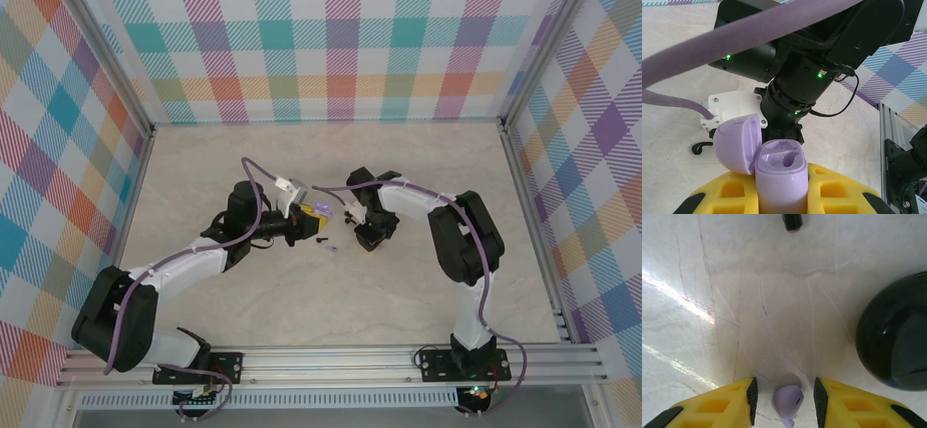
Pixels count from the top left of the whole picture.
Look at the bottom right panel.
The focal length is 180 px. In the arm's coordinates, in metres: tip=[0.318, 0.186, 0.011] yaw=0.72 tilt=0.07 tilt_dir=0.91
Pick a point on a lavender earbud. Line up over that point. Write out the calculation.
Lavender earbud: at (789, 401)
Where the gripper would land: (785, 387)
Offset right in the image ~ 0.002 m
Offset up in the image ~ -0.004 m
Image right, in the arm's axes = (cos(yaw), sin(yaw)) = (cos(0.72), sin(0.72)) = (0.752, 0.659)
Image up, in the arm's axes = (-sin(yaw), cos(yaw)) = (-0.659, 0.752)
Move = offset right * image right + offset up * image up = 0.002 * (0.752, 0.659) + (-0.004) * (-0.659, 0.752) = (0.004, -0.002) m
Goal = tip + move = (0.318, 0.186) + (0.004, -0.002) = (0.322, 0.184) m
Length of the move = sqrt(0.004**2 + (-0.002)**2) = 0.004 m
Already lined up (within 0.02 m)? 0.004 < 0.02, so yes
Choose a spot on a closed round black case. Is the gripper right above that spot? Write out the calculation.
Closed round black case: at (896, 343)
Where the gripper would land: (785, 387)
Offset right in the image ~ 0.037 m
Offset up in the image ~ 0.038 m
Image right, in the arm's axes = (cos(yaw), sin(yaw)) = (cos(0.72), sin(0.72)) = (0.752, 0.659)
Image up, in the arm's axes = (-sin(yaw), cos(yaw)) = (-0.659, 0.752)
Move = offset right * image right + offset up * image up = 0.037 * (0.752, 0.659) + 0.038 * (-0.659, 0.752) = (0.003, 0.053) m
Goal = tip + move = (0.318, 0.186) + (0.003, 0.053) = (0.321, 0.239) m
Length of the move = sqrt(0.003**2 + 0.053**2) = 0.053 m
Lined up (within 0.02 m)? 0.053 >= 0.02, so no
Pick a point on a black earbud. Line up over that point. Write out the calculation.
Black earbud: at (792, 221)
Where the gripper would land: (785, 387)
Offset right in the image ~ 0.002 m
Offset up in the image ~ 0.077 m
Image right, in the arm's axes = (cos(yaw), sin(yaw)) = (cos(0.72), sin(0.72)) = (0.752, 0.659)
Image up, in the arm's axes = (-sin(yaw), cos(yaw)) = (-0.659, 0.752)
Move = offset right * image right + offset up * image up = 0.002 * (0.752, 0.659) + 0.077 * (-0.659, 0.752) = (-0.049, 0.059) m
Goal = tip + move = (0.318, 0.186) + (-0.049, 0.059) = (0.269, 0.245) m
Length of the move = sqrt((-0.049)**2 + 0.059**2) = 0.077 m
Already lined up (within 0.02 m)? 0.077 >= 0.02, so no
